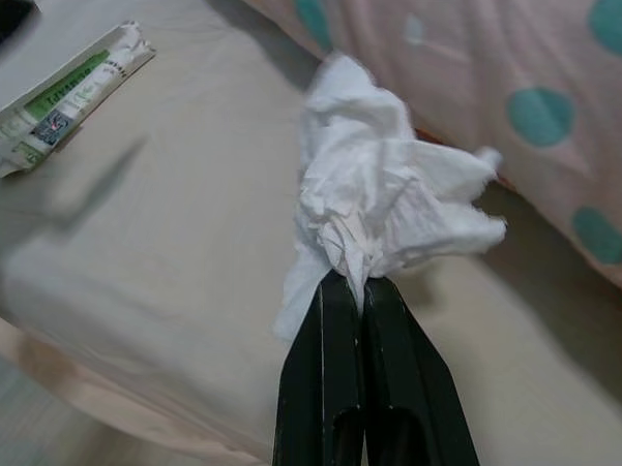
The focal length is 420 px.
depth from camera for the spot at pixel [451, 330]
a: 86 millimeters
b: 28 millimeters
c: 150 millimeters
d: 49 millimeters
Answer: c
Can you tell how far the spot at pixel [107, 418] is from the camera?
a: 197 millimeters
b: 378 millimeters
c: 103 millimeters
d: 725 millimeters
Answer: b
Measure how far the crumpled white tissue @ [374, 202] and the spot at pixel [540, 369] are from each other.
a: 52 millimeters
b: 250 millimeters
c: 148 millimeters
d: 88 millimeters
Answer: d
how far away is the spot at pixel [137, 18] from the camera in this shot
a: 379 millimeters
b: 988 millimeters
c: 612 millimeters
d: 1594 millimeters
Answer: a
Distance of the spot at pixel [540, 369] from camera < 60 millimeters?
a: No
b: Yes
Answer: a
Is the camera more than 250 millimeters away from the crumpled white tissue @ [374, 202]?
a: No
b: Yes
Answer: a
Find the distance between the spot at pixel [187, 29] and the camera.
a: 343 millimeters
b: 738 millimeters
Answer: a
